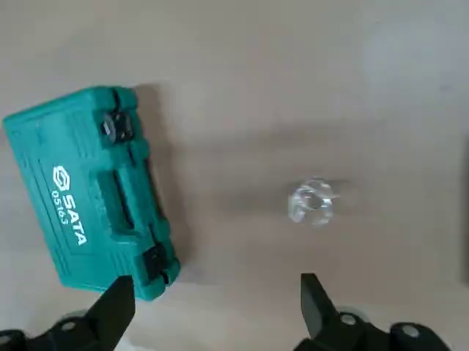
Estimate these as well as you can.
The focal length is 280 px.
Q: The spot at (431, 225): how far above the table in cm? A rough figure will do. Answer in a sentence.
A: Its height is 0 cm.
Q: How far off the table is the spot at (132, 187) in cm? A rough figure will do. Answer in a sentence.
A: It's 6 cm up.
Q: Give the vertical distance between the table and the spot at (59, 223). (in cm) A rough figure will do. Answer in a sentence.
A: Its height is 8 cm.
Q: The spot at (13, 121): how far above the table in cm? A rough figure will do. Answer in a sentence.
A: It's 8 cm up.
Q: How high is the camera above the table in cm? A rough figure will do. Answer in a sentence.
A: The camera is at 39 cm.
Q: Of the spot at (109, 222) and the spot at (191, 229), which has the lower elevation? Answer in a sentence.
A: It's the spot at (191, 229).
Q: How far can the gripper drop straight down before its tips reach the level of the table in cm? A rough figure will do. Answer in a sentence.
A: The drop is 27 cm.
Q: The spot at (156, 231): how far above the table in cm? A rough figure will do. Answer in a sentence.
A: It's 4 cm up.
